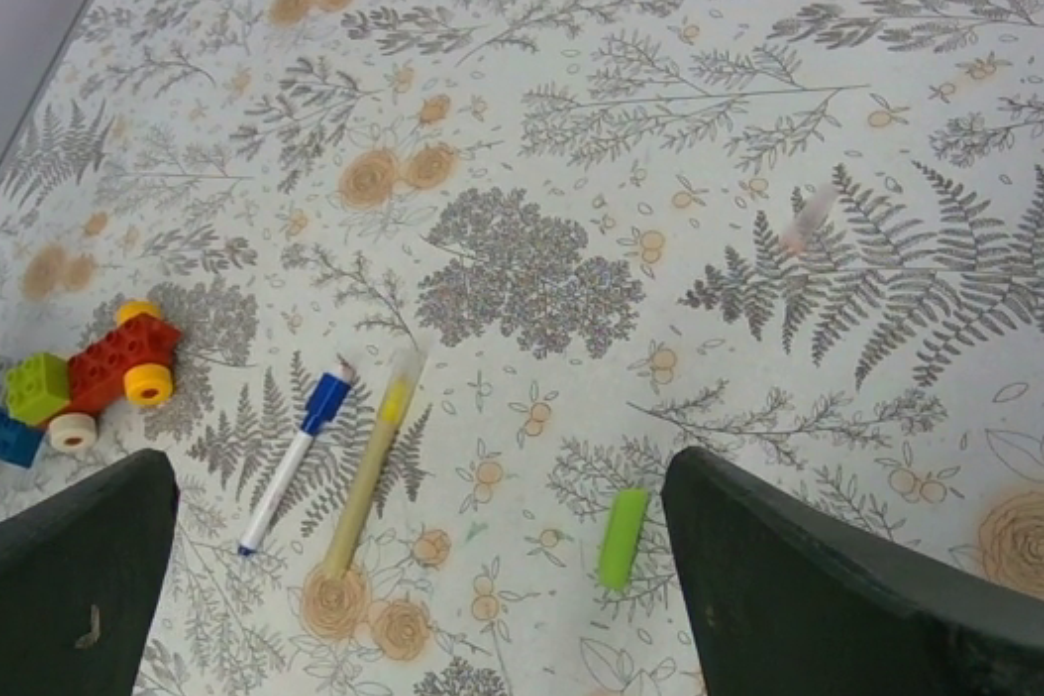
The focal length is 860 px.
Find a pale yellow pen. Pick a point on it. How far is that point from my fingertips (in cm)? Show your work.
Where the fingertips would meet: pixel (417, 468), depth ≈ 14.9 cm
Pale yellow pen: pixel (411, 361), depth ≈ 44.3 cm
Forward = object depth - fingertip depth = 44.3 - 14.9 = 29.4 cm
Right of the fingertips ≈ -0.5 cm
Down from the fingertips ≈ -1.9 cm
Straight-line distance = √(forward² + right² + down²) = √(29.4² + (-0.5)² + (-1.9)²) = 29.5 cm
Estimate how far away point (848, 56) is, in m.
0.387
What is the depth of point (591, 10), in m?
0.467
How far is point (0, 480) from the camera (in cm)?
56.8
